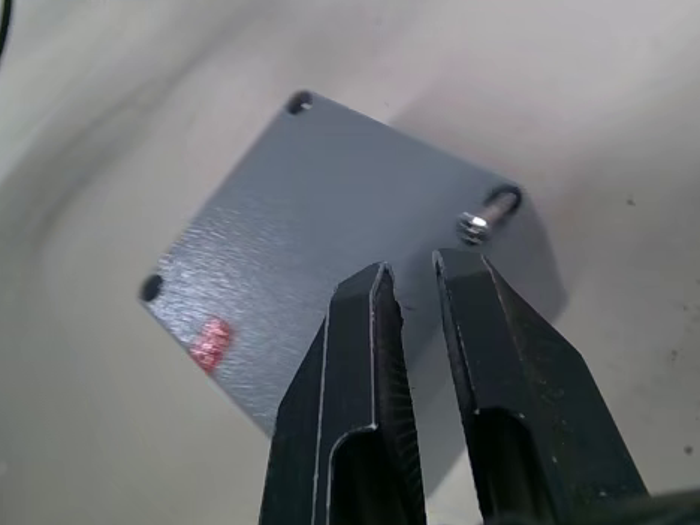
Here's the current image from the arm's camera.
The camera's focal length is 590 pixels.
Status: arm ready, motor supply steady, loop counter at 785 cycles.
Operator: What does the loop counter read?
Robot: The loop counter reads 785 cycles.
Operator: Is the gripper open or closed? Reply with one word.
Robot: Open
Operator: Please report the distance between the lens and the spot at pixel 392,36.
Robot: 23.6 centimetres
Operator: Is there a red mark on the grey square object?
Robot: Yes, near one edge.
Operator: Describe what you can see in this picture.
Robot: A grey, square, box-like object with holes near its corners sits on a pale surface. A metal screw leans out of one of the holes, and there is a red mark near an edge. Two dark gripper jaws reach in from the bottom of the view.
